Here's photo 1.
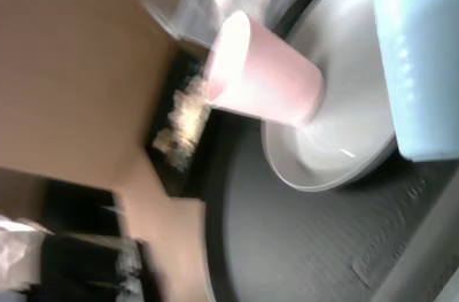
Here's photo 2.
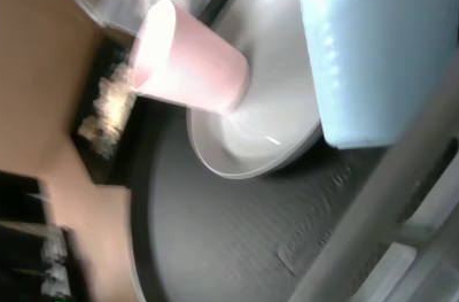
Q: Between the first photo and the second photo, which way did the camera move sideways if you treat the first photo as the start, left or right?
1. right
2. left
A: 1.
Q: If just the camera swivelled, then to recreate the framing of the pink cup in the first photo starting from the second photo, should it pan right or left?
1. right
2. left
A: 2.
